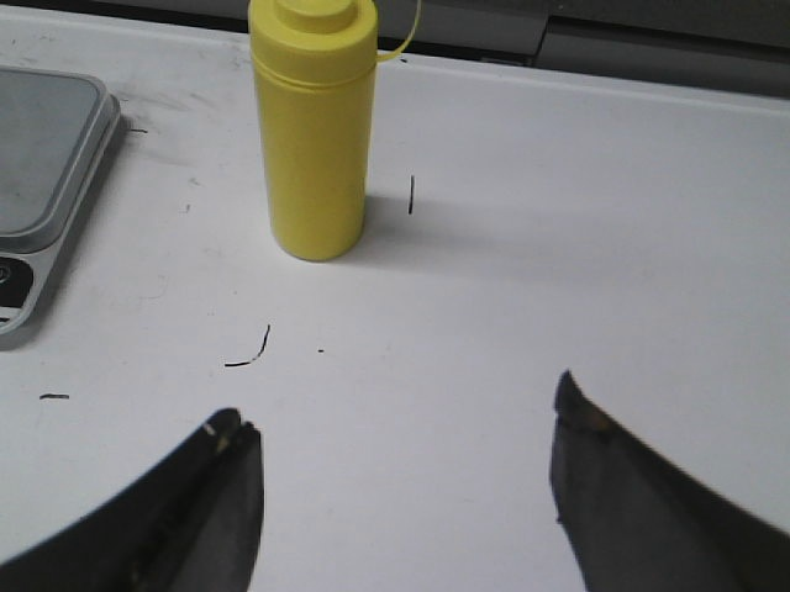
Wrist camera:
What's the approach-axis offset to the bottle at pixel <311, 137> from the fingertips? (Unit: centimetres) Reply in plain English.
Along where the gripper points, the separation between its tips and the bottle at pixel <311, 137> is 21.7 centimetres.
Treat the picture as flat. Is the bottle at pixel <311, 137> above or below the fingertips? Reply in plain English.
The bottle at pixel <311, 137> appears above the fingertips in the picture.
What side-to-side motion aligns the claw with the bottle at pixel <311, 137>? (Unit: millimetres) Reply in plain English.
Laterally, the bottle at pixel <311, 137> lies away from the gripper tips by 45 millimetres to the left.
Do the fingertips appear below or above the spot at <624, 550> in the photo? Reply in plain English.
The fingertips appear above the spot at <624, 550> in the photo.
